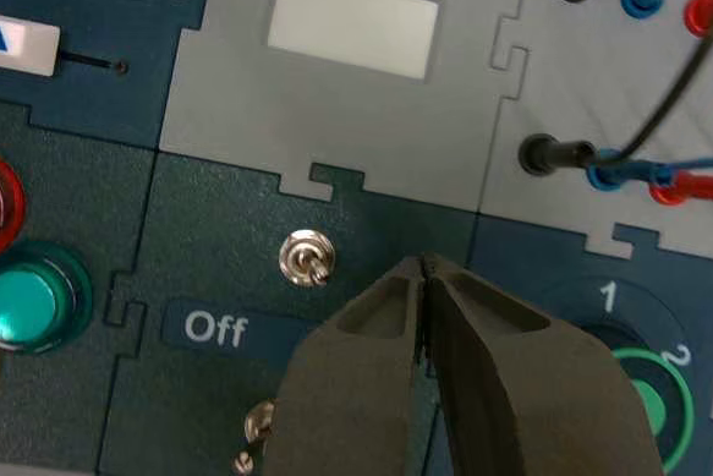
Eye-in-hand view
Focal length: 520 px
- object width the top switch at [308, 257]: 1.7 centimeters
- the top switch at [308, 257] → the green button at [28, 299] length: 7.9 centimeters
